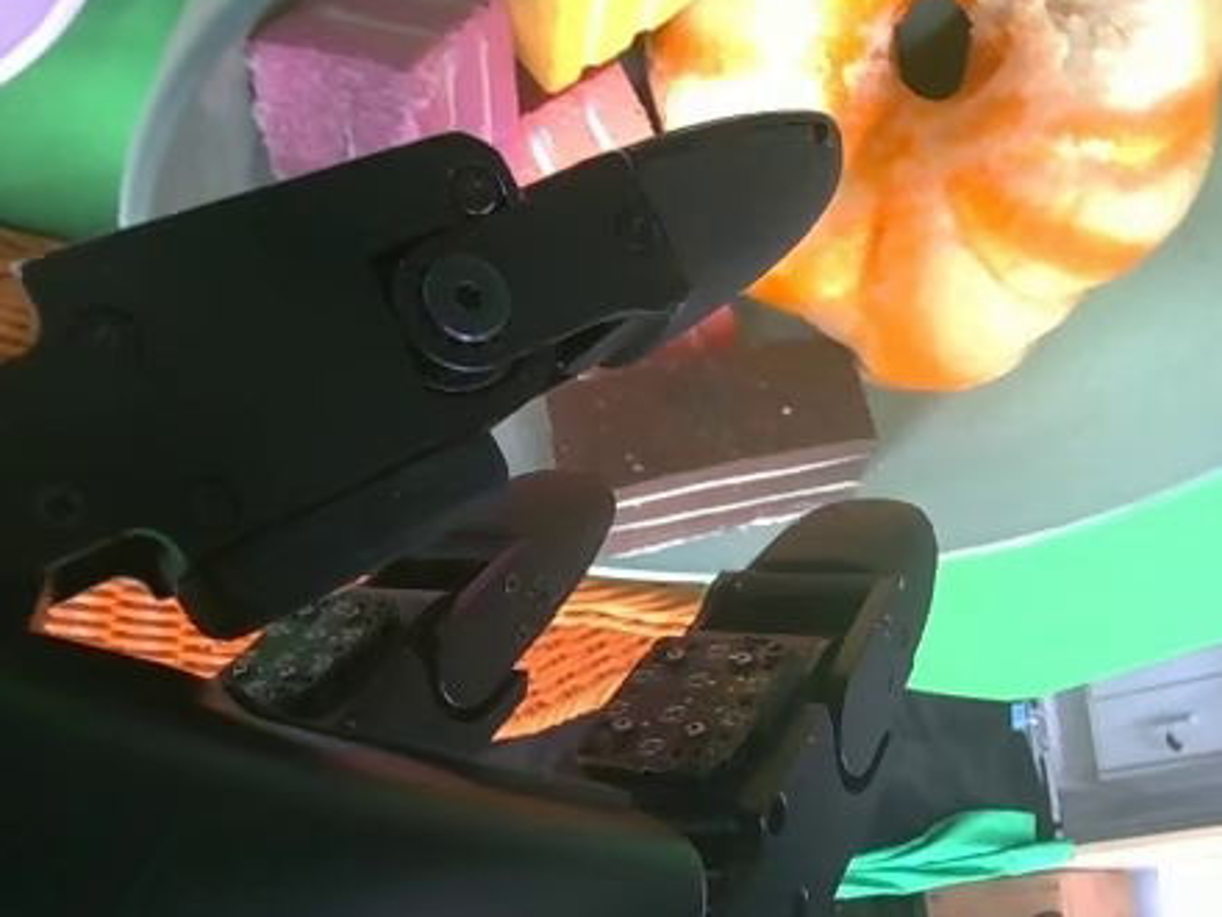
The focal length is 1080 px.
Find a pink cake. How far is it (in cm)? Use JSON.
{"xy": [381, 62], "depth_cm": 15.4}
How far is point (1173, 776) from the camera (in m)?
2.259
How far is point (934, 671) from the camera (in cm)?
75.6
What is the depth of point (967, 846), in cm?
123.3
